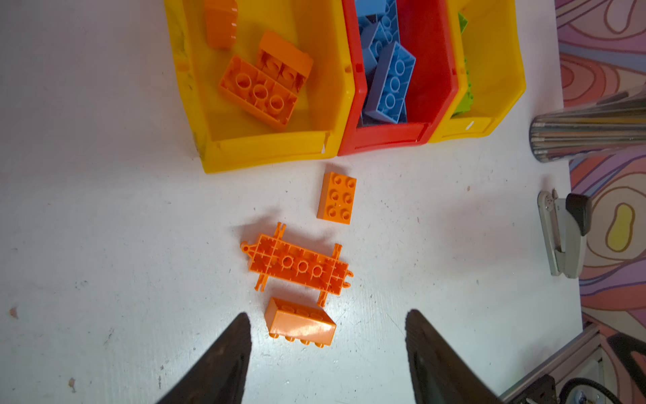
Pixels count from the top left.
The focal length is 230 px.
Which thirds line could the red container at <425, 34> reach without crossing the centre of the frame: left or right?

right

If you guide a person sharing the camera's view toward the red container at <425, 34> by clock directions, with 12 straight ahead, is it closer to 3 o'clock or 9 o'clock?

3 o'clock

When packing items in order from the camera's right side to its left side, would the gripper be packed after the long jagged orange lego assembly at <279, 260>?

no

